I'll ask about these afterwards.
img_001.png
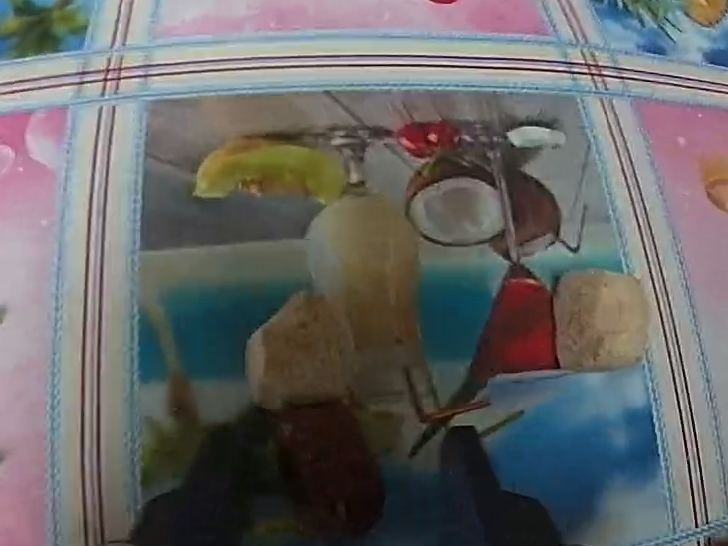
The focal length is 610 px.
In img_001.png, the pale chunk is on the right.
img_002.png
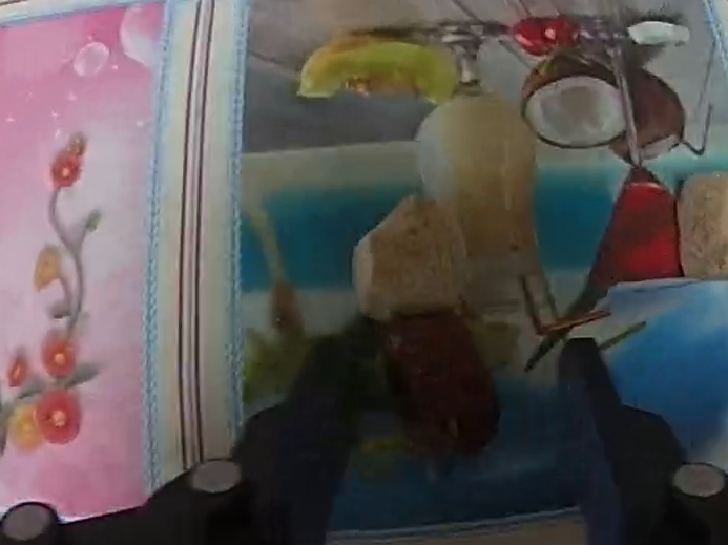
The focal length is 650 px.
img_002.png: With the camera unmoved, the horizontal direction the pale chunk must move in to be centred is left.
